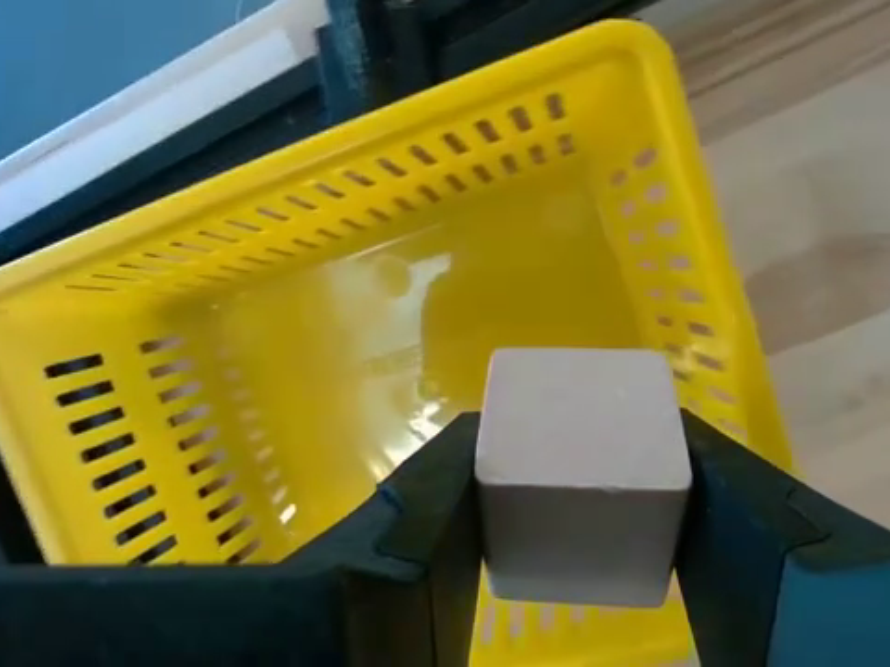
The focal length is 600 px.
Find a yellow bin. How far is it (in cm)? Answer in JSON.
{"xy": [223, 352], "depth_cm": 17.0}
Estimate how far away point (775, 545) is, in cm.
6.2
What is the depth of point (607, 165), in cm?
14.2
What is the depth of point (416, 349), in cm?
16.4
